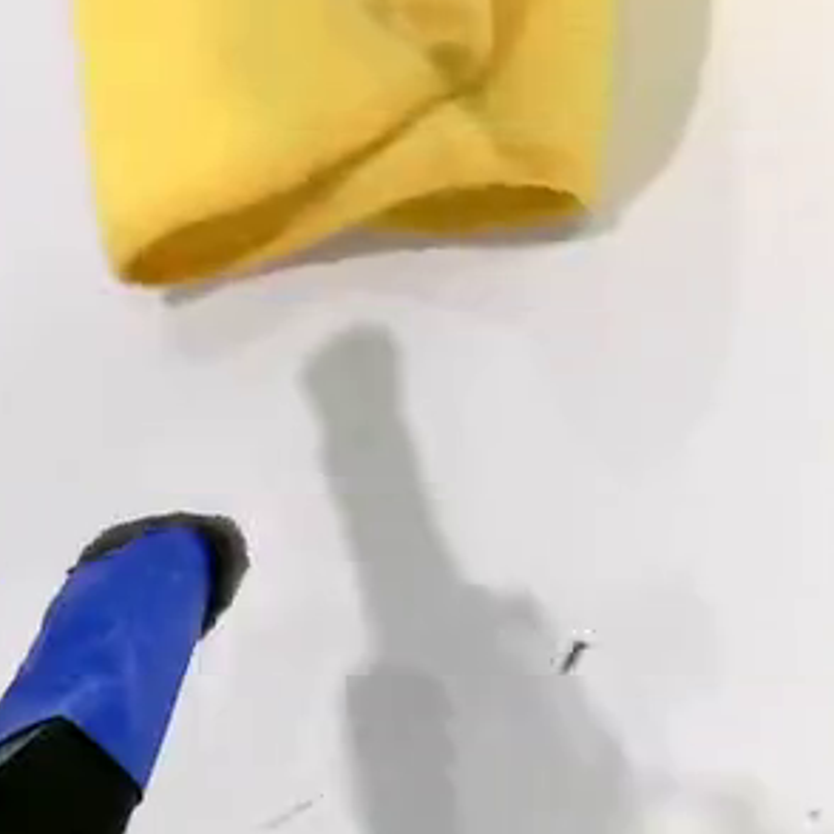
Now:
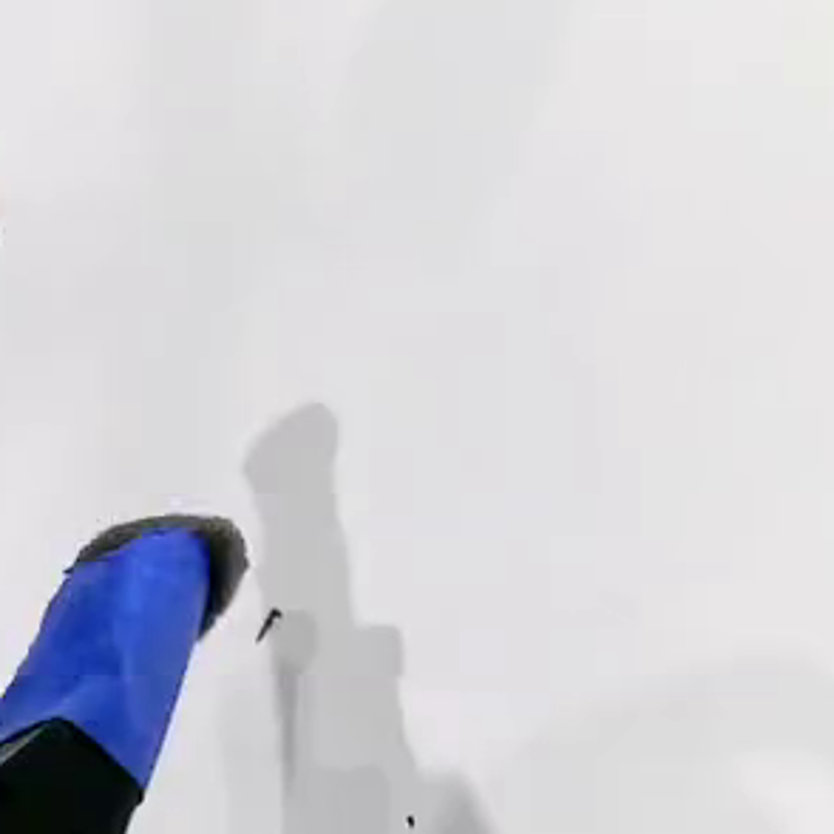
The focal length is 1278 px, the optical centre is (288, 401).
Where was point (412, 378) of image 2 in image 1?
[673, 426]
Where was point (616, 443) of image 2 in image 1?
out of view
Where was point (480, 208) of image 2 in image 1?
[713, 260]
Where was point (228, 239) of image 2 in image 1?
[406, 308]
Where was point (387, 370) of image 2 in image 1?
[640, 421]
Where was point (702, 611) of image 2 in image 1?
out of view
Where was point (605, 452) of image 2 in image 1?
out of view
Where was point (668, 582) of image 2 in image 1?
out of view
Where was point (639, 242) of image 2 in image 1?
out of view
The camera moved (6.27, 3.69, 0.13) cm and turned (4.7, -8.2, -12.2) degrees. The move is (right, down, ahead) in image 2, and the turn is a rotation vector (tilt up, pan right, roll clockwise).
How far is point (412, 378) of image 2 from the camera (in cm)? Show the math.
Match in image 1: (673, 426)
Lens distortion: small
With the camera's turn undone = (673, 426) rotated by (-4.7, 8.2, 12.2) degrees = (859, 641)
Disparity in x = 859 - 412 = 447 px
Pixels from centre = 859 - 288 = 571 px
Depth = (focal length × move right - pixels from centre × move ahead) / disparity = (1278 × 6.27 - 571 × 0.13) / 447 = (8013.06 - 74.23) / 447 = 7938.83 / 447 = 17.8 cm
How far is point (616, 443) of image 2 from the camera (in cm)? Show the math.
Match in image 1: out of view, so can't triangulate
Depth by eye ≈ 15.3 cm
